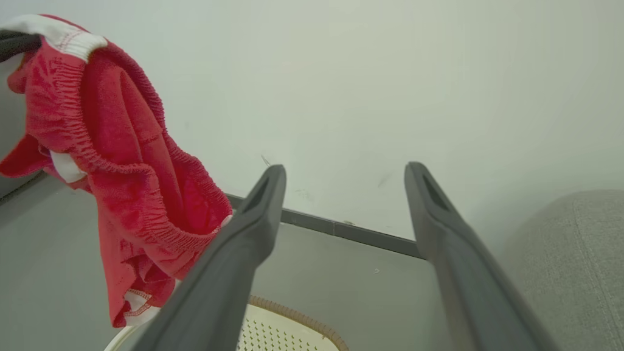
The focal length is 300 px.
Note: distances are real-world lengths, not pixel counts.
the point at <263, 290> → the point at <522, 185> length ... 52 cm
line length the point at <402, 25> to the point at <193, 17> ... 34 cm
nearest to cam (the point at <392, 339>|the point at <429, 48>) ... The point at <429, 48>
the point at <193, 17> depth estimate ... 48 cm
